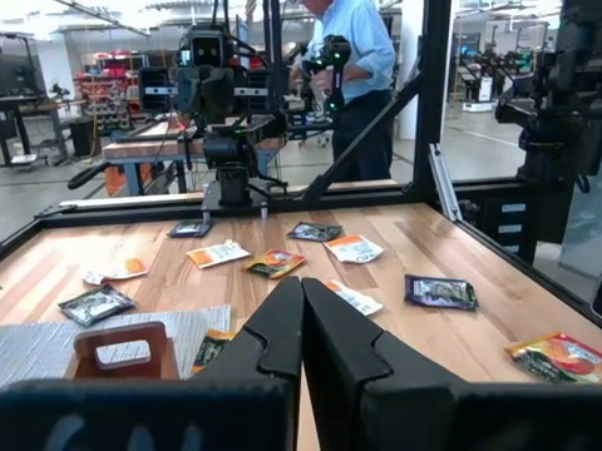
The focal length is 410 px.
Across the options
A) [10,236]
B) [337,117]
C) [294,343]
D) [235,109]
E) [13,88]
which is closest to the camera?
[294,343]

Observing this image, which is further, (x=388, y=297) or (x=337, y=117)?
(x=337, y=117)

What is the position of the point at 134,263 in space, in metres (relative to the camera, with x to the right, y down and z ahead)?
(-0.243, 0.056, 0.575)

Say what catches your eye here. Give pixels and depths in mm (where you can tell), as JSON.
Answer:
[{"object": "tray", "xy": [123, 353]}, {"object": "person", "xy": [359, 63], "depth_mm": 1959}]

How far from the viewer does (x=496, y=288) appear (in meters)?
0.489

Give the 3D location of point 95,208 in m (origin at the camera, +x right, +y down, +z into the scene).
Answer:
(-0.409, -0.034, 0.779)

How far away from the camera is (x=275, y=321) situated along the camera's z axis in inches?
3.06

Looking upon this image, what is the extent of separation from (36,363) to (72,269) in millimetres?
220

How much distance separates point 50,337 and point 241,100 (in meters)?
0.391

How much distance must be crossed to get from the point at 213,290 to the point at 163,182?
1639 millimetres

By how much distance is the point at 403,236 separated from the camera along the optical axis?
657mm

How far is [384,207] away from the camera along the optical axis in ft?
2.602

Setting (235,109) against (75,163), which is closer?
(235,109)

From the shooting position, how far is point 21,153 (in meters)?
3.998

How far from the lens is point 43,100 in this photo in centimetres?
391.0

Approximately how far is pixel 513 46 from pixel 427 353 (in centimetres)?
423.3

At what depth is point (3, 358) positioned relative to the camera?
37.5cm

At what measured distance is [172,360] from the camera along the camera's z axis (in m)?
0.302
